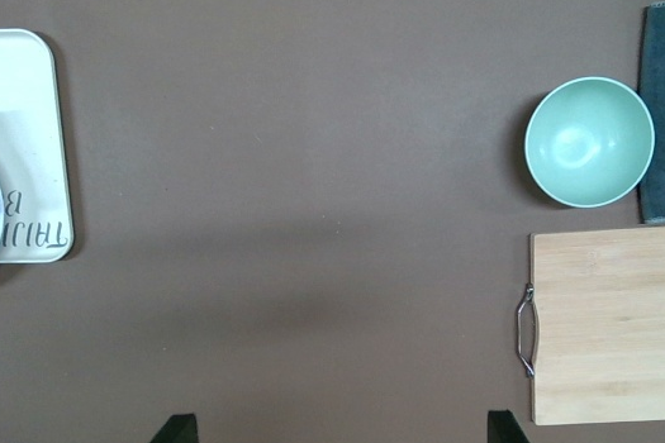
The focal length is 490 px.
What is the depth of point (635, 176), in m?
0.511
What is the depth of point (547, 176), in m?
0.538
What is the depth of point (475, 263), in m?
0.578
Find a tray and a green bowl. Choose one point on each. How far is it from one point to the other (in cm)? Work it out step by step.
Tray: pixel (14, 118), depth ≈ 56.6 cm
Green bowl: pixel (589, 132), depth ≈ 54.0 cm
Offset in the image plane ≈ 65.9 cm
Depth offset = 56.6 - 54.0 = 2.6 cm
Total distance = sqrt(offset in the image plane^2 + depth offset^2) = sqrt(65.9^2 + 2.6^2) = 66.0 cm
